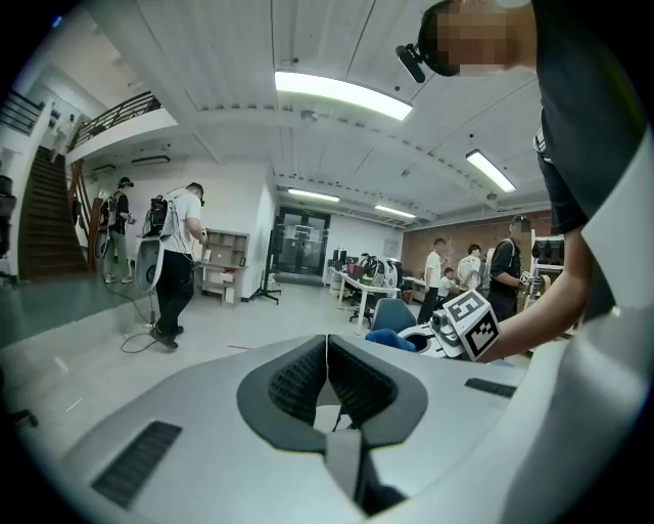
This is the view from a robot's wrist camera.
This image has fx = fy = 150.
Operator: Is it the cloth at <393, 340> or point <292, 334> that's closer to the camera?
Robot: The cloth at <393, 340>
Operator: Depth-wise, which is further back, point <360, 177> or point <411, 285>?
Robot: Point <411, 285>
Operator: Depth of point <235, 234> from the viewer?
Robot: 8.7ft
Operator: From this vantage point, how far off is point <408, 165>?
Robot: 7.9ft
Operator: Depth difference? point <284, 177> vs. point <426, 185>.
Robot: 2.1ft
